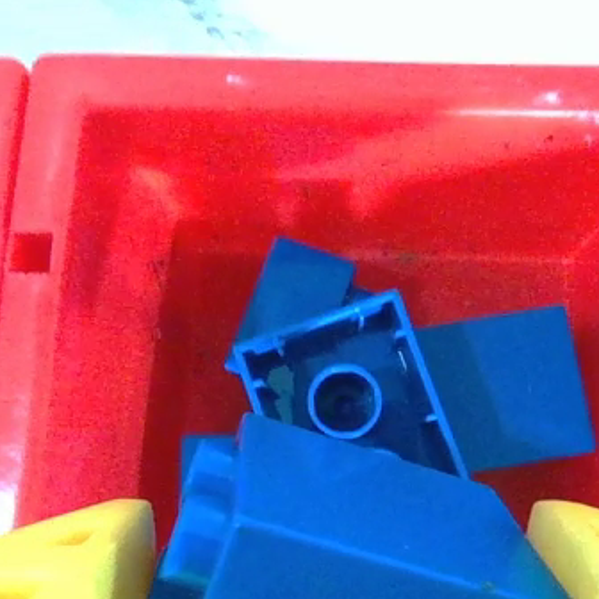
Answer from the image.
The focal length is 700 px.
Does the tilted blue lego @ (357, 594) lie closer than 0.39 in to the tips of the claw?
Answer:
nope
